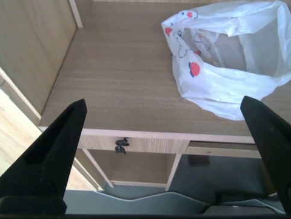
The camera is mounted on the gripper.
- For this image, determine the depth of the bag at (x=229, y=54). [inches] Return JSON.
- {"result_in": 19.9}
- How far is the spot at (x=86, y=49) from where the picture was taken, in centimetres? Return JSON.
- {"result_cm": 52.2}
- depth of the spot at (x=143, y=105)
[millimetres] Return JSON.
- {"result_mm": 427}
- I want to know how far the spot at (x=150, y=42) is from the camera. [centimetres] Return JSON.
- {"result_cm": 54.1}
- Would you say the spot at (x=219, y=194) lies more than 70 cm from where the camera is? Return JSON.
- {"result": true}
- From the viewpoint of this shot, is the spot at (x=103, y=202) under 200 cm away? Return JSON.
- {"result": true}
